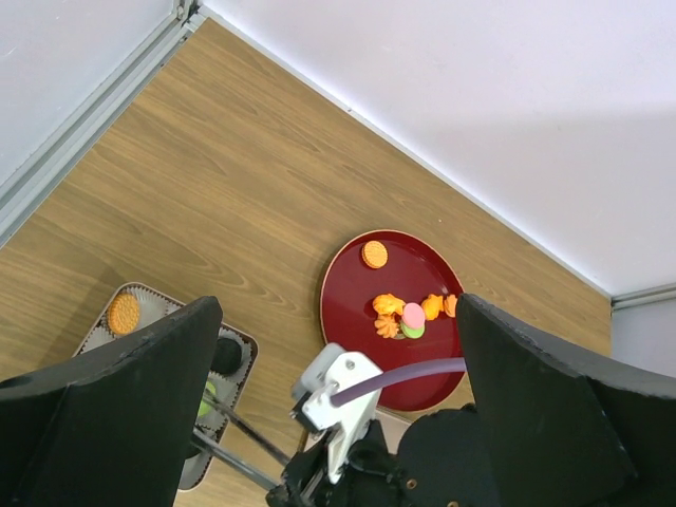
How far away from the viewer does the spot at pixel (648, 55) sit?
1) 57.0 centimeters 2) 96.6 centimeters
1
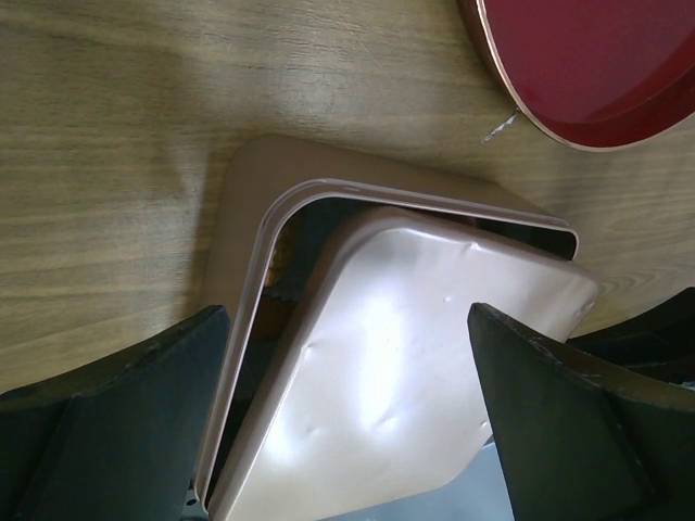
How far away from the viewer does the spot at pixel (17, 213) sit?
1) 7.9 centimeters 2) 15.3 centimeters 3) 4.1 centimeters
2
